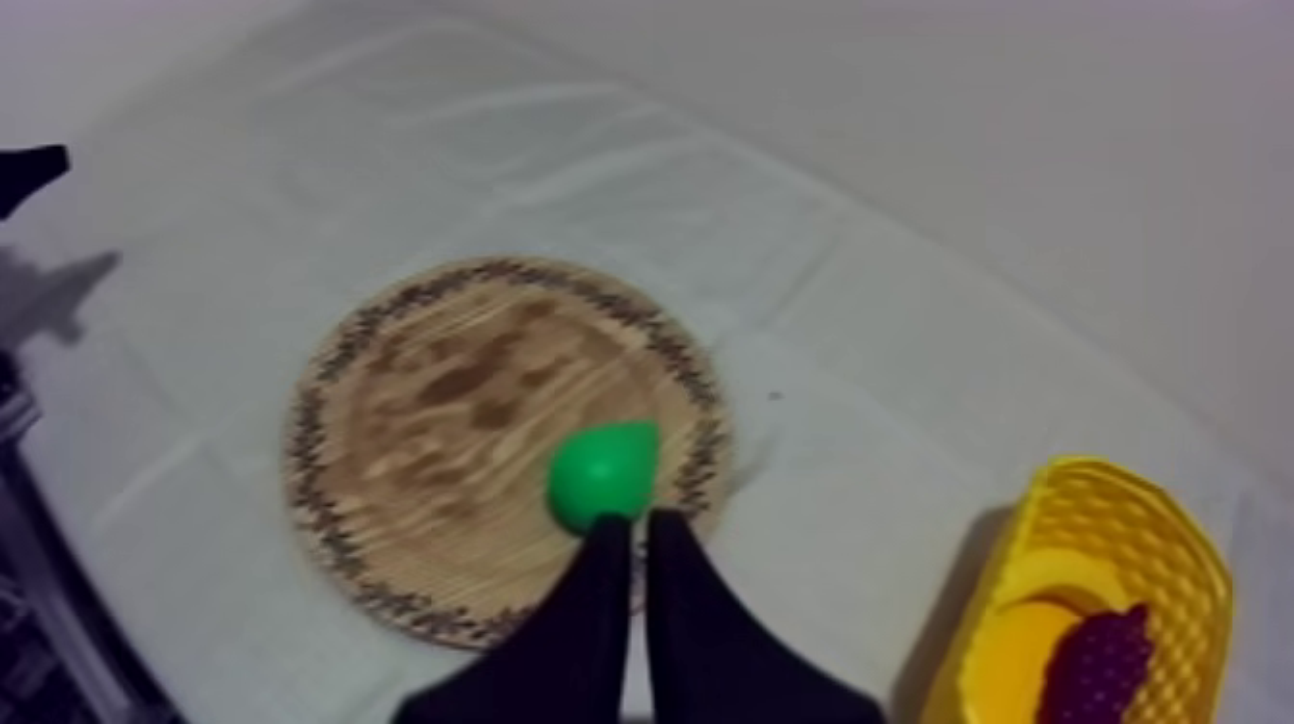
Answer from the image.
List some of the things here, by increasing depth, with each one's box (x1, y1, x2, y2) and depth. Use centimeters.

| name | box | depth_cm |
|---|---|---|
| purple toy grapes | [1038, 605, 1153, 724] | 39.2 |
| green toy fruit | [549, 422, 660, 535] | 42.2 |
| yellow plastic basket | [922, 458, 1232, 724] | 44.4 |
| round wooden board | [283, 258, 732, 649] | 48.0 |

